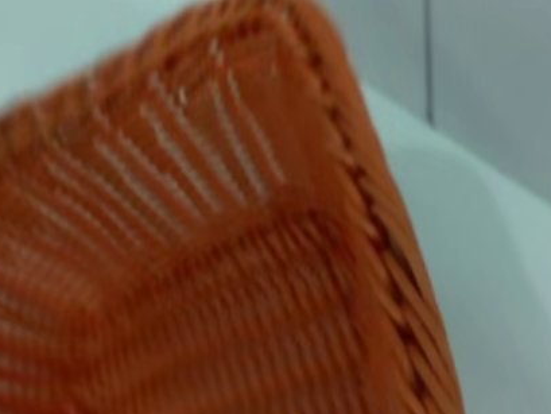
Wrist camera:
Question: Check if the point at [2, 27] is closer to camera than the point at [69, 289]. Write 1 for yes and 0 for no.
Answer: 0

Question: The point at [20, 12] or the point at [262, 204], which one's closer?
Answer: The point at [262, 204].

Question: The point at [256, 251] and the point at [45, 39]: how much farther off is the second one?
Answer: Approximately 9.7 centimetres.

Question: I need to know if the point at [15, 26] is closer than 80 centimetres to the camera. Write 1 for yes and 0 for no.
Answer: 1

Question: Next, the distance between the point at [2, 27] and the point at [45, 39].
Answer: Estimated: 3.3 centimetres.

